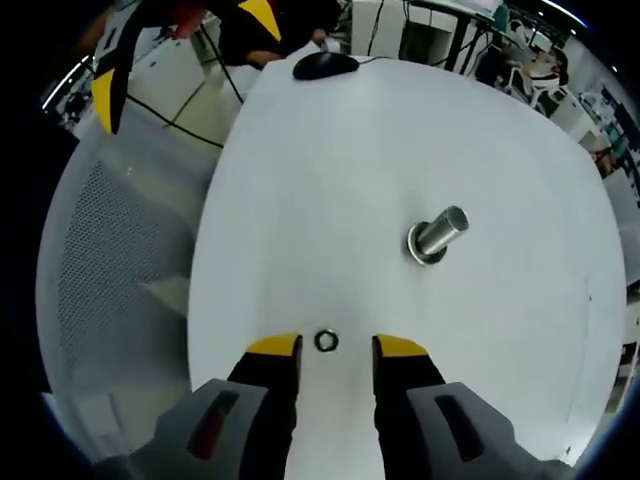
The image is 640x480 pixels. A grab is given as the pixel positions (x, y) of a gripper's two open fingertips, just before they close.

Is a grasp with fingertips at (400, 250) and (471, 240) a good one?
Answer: Yes

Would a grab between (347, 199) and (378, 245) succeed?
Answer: No

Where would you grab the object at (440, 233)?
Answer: [[418, 215], [452, 260]]

